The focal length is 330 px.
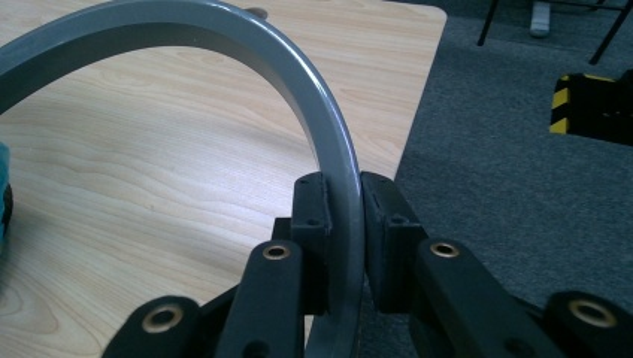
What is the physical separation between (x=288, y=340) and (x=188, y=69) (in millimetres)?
395

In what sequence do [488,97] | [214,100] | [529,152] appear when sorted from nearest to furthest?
1. [214,100]
2. [529,152]
3. [488,97]

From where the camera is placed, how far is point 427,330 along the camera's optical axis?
68 millimetres

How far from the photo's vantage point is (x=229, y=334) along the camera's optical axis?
4.9 centimetres

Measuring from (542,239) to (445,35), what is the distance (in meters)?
1.024

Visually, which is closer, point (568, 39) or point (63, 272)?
point (63, 272)

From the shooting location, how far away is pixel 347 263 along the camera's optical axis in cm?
9.0

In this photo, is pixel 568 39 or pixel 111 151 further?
pixel 568 39

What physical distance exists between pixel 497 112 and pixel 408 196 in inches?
20.26

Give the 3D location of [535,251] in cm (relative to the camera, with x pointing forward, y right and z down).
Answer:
(90.0, 61.2, 20.3)

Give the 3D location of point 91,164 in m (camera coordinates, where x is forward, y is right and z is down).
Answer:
(0.306, -0.213, -0.013)

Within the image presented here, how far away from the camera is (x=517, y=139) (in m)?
1.120

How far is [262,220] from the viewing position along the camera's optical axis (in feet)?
0.848

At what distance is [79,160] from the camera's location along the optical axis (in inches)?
12.24

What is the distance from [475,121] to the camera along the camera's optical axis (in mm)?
1182

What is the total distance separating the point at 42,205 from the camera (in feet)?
0.929

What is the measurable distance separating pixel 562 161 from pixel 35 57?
1.306m

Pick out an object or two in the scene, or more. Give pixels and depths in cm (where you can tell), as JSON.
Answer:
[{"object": "yellow-and-black striped block", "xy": [562, 105], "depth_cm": 118.6}, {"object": "ring", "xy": [329, 112]}]
